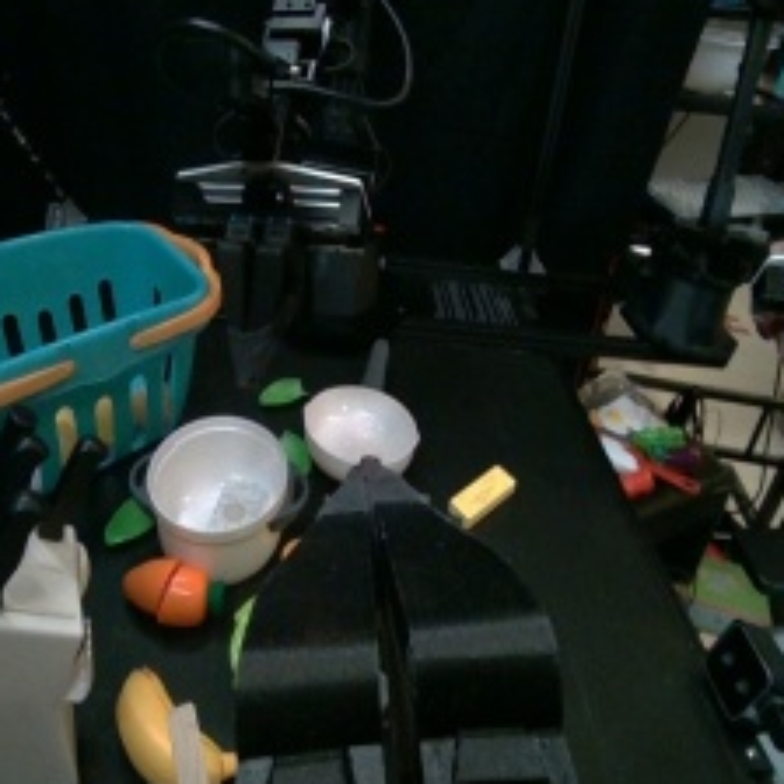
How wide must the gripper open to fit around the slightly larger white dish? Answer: 11.4 cm
